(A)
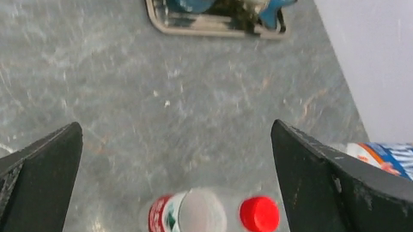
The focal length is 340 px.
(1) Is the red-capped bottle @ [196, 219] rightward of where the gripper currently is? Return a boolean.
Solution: True
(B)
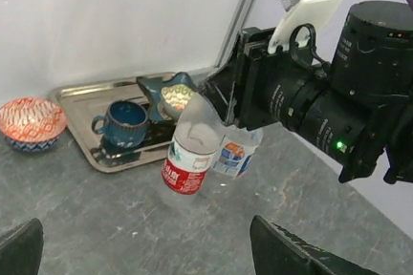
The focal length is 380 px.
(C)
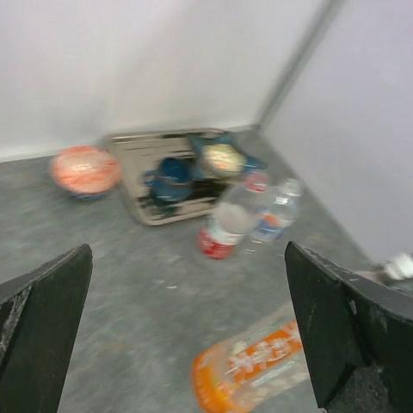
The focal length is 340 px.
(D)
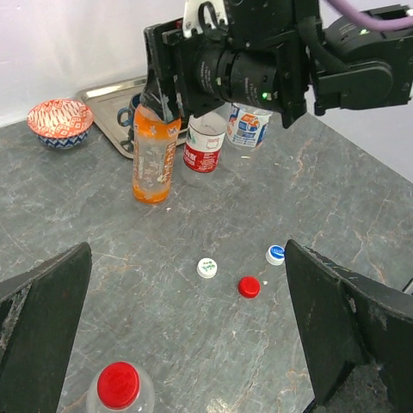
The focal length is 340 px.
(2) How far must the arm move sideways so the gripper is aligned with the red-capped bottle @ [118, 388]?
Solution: Left: 52mm.
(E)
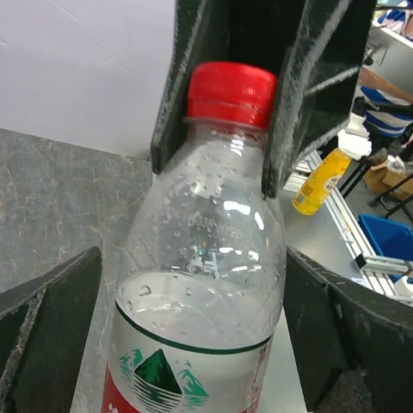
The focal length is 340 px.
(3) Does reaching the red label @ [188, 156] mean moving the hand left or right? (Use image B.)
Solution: Right.
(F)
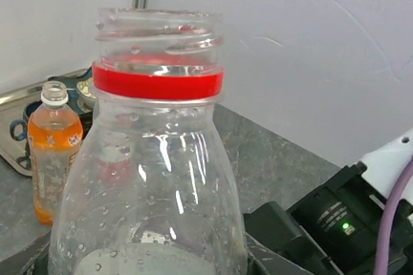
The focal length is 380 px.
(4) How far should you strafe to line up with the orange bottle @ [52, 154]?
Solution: Left: 118mm.
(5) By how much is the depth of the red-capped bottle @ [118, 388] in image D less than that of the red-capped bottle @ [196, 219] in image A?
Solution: 89mm.
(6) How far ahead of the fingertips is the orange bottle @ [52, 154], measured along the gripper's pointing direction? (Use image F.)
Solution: Approx. 234mm.
